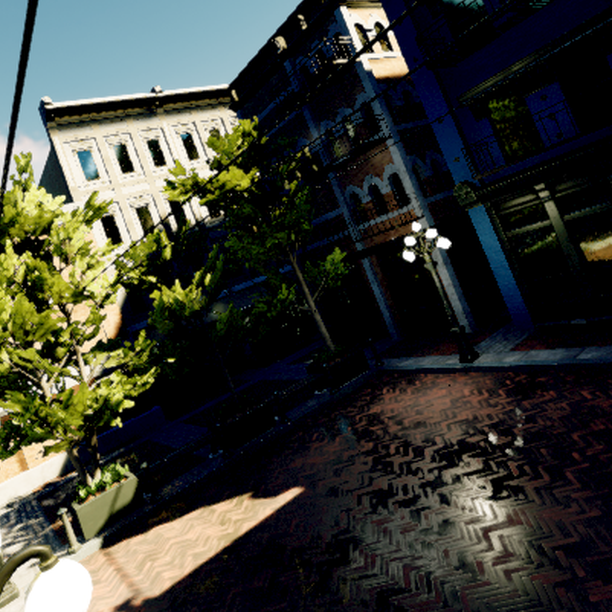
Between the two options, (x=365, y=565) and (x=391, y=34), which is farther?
(x=391, y=34)

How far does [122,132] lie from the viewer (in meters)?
20.4

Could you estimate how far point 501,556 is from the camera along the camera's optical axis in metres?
6.36

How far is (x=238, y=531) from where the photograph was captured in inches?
355

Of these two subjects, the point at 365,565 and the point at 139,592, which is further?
the point at 139,592

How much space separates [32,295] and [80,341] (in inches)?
58.6

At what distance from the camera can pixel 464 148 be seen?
1196 centimetres

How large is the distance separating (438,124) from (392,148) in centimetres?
194

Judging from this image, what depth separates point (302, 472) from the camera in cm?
1043

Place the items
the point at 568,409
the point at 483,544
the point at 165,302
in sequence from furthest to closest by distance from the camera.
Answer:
the point at 165,302
the point at 568,409
the point at 483,544

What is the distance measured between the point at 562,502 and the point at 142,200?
18.7 meters

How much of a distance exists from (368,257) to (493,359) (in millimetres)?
6446

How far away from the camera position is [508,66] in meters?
11.4

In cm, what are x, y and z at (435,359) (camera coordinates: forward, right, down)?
(1411, 346, 132)

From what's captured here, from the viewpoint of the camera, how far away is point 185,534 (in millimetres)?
9585

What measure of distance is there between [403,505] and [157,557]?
4.44 m

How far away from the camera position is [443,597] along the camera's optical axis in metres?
6.06

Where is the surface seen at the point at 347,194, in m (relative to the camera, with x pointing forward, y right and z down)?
(17.39, 1.43, -4.11)

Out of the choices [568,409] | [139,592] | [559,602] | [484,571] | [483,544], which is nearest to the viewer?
[559,602]

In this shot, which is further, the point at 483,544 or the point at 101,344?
the point at 101,344

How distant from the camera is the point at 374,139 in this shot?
1443 cm

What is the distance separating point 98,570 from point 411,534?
5.92m

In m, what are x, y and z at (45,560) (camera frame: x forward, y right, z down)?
(2.01, -1.04, 0.99)
